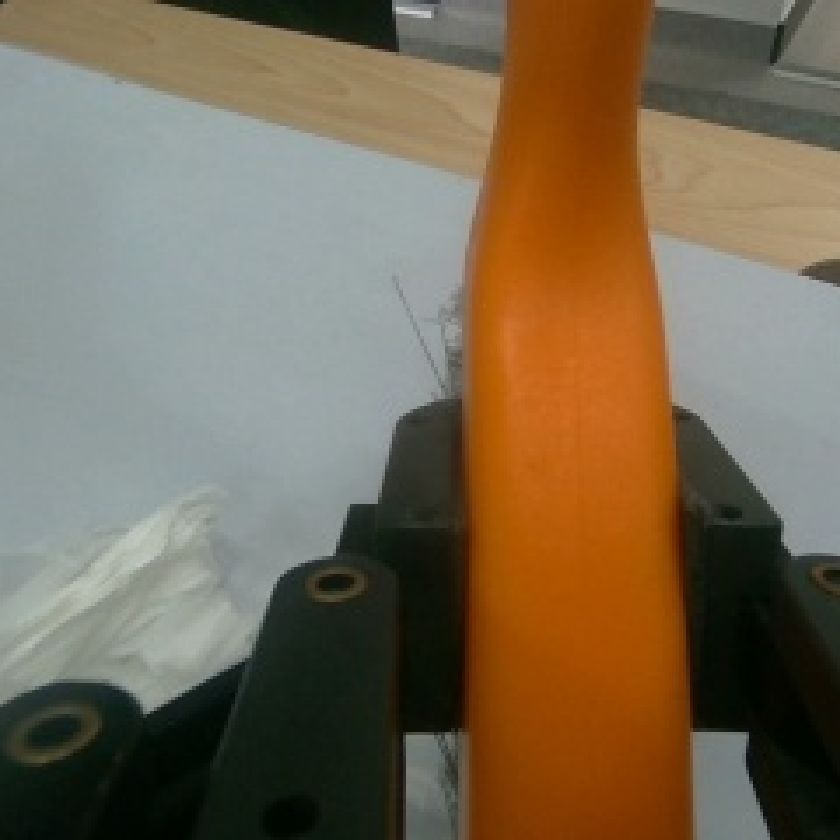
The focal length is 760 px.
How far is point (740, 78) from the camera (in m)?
1.47
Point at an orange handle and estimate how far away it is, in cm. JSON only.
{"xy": [575, 635], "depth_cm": 7.4}
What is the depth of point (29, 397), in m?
0.24
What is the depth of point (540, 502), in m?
0.08
